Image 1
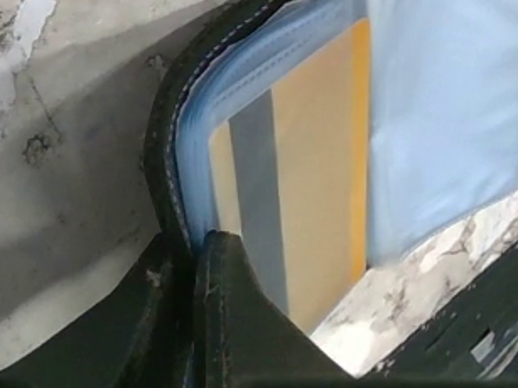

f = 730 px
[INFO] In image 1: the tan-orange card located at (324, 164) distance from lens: 17.5 centimeters.
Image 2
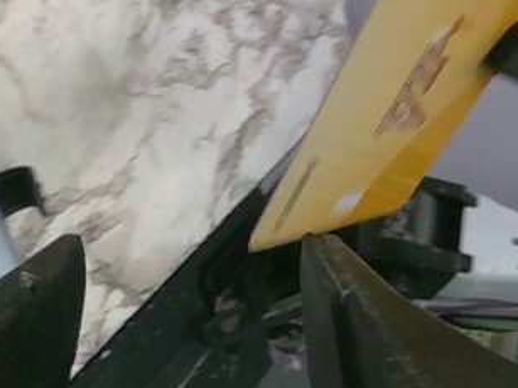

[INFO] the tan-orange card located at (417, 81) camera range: 16.1 centimeters.
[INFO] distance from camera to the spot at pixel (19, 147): 36.0 centimeters.
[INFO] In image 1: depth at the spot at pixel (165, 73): 14.7 centimeters.
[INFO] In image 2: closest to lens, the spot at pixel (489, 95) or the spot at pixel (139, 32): The spot at pixel (139, 32).
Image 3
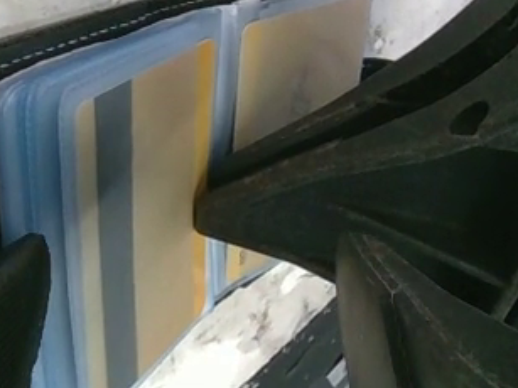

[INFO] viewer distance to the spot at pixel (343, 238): 14.9 centimeters.
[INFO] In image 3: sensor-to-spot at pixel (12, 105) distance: 13.3 centimeters.
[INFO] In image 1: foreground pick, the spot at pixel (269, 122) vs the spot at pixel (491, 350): The spot at pixel (269, 122).
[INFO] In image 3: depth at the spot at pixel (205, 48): 17.8 centimeters.
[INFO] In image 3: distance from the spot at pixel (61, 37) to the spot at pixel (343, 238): 7.0 centimeters.
